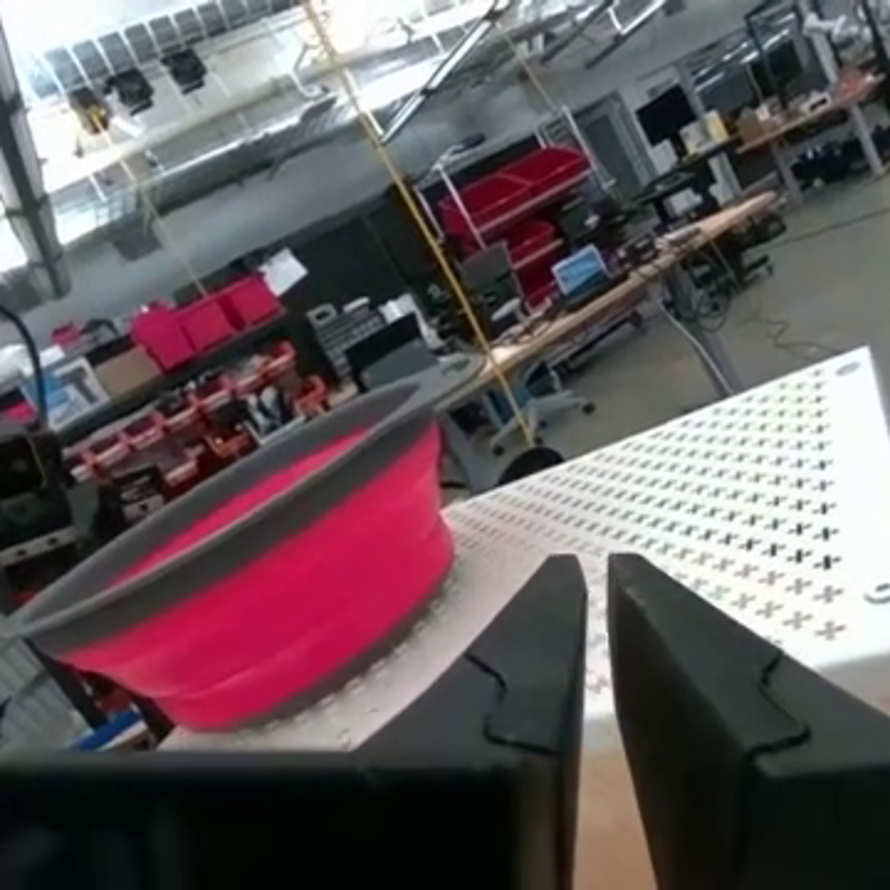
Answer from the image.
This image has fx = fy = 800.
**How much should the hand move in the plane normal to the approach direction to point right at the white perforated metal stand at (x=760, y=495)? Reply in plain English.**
Shift 0.076 m right and 0.058 m down.

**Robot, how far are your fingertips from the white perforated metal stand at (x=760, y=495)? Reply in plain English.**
Something like 0.186 m.

